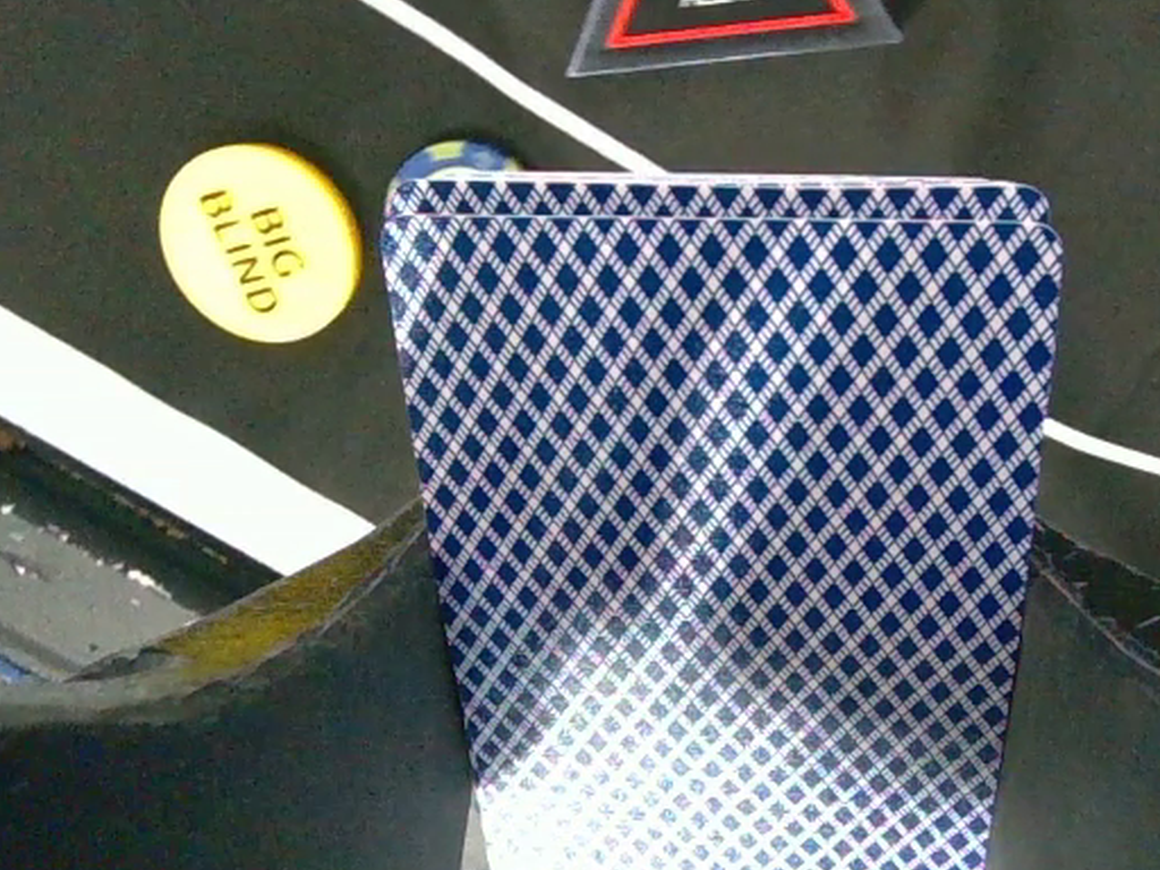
**Suppose the image is mirrored so that its top and bottom trade places. Is the yellow disc then on the right or left side?**
left

**Should a rope on the yellow disc be pulled leftwards to centre it in the frame?**
no

